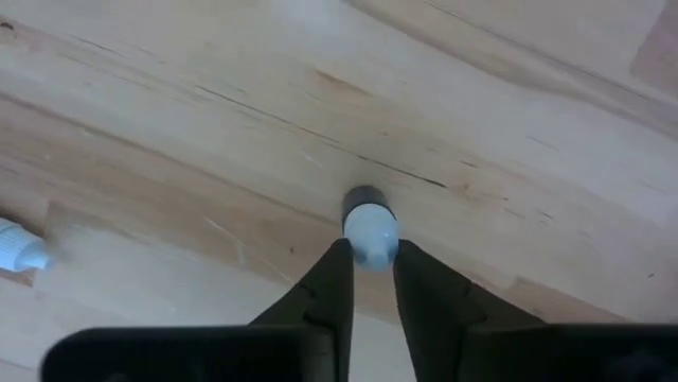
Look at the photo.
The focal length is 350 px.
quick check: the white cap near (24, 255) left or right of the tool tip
left
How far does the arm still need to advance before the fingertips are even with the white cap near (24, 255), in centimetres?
1.8
